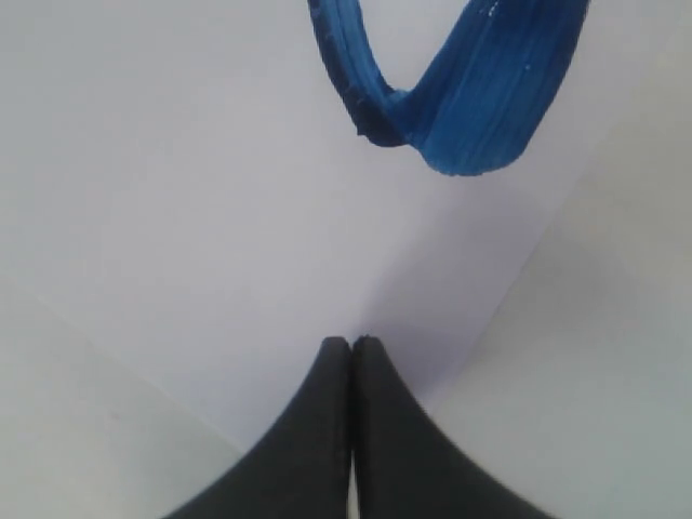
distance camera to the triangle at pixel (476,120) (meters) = 0.141
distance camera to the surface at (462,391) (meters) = 0.127
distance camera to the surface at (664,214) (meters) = 0.136
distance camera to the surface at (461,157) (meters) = 0.141
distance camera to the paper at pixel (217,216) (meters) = 0.142
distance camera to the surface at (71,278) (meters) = 0.139
